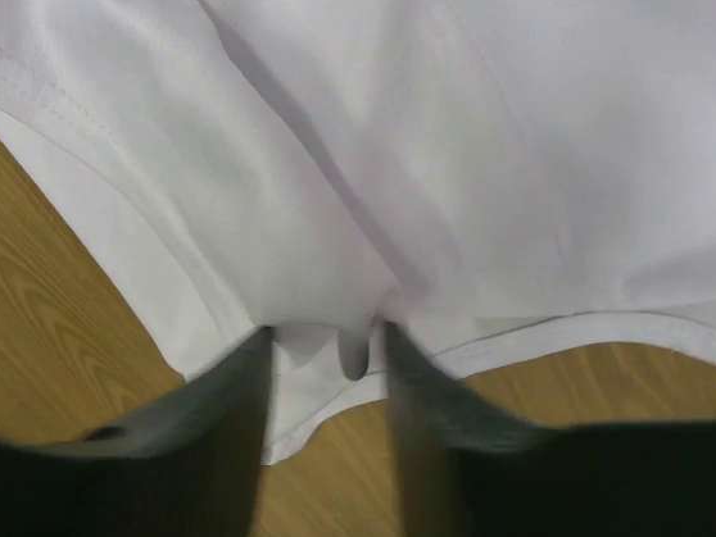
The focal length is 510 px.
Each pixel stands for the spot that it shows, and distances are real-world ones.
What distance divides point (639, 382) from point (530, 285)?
62mm

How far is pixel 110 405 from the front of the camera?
25.4 cm

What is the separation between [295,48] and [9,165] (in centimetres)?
12.9

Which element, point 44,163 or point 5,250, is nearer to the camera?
point 44,163

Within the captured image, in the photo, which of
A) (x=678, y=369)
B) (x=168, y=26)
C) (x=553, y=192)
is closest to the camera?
(x=168, y=26)

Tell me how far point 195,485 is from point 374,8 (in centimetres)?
13.3

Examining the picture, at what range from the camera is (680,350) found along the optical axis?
0.610 ft

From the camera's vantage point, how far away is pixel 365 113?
0.522ft

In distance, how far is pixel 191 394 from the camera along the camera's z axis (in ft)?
0.302

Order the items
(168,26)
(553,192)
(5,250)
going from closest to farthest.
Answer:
(168,26) < (553,192) < (5,250)

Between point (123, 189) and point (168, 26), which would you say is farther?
point (123, 189)

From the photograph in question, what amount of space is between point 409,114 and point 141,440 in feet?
0.410

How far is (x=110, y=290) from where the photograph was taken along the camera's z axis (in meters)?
0.217

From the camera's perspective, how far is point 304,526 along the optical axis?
0.901 ft

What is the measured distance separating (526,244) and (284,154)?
0.087m

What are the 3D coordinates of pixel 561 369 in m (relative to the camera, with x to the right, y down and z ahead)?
(0.079, 0.040, 0.199)

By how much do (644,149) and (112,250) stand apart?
19.6 centimetres

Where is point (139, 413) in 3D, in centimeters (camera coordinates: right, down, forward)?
(-3.7, 2.4, 8.4)

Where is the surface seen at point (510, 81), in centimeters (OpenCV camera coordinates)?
(4.5, -5.6, 15.1)

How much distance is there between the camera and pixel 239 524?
9.7 cm

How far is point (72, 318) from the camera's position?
0.751ft

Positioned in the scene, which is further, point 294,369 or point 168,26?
point 294,369

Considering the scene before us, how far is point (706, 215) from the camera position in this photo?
0.161 m
